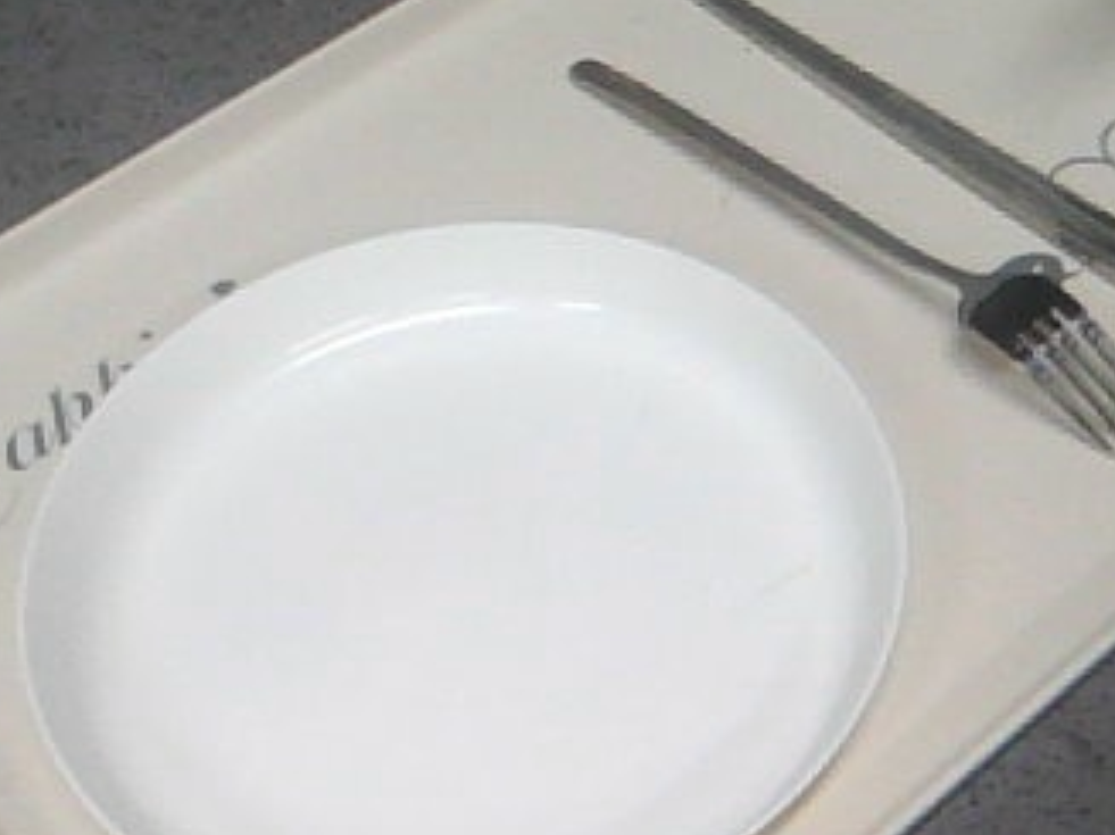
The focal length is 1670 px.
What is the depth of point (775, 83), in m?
0.445
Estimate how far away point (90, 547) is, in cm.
36.3
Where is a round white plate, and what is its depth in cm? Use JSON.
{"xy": [468, 574], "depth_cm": 36.3}
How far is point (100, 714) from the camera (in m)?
0.344
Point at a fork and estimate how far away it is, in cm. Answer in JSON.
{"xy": [1021, 308], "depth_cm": 38.2}
